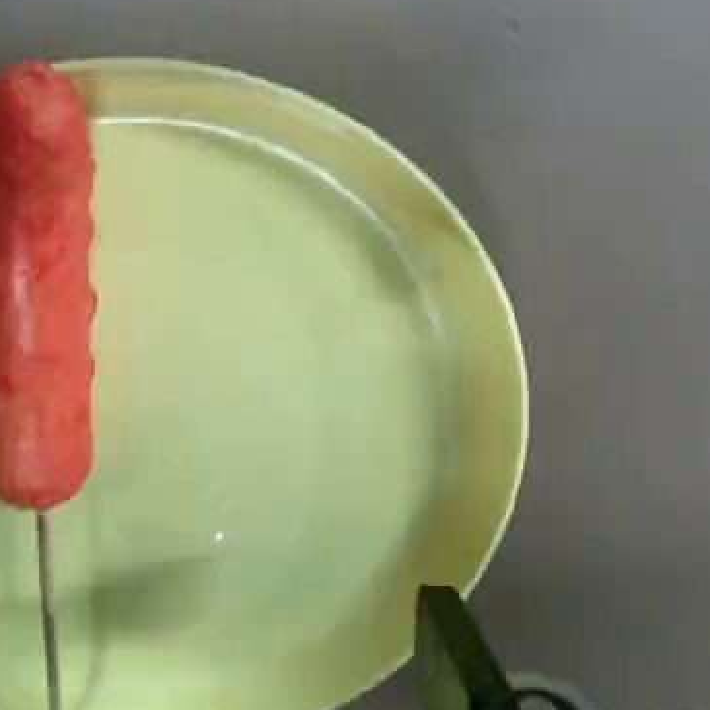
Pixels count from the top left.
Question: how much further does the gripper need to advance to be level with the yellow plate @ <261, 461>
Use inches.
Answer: roughly 1.7 in

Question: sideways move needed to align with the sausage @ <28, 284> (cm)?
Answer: 3.1 cm to the left

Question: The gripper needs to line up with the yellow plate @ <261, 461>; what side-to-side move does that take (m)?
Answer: 0.012 m to the right

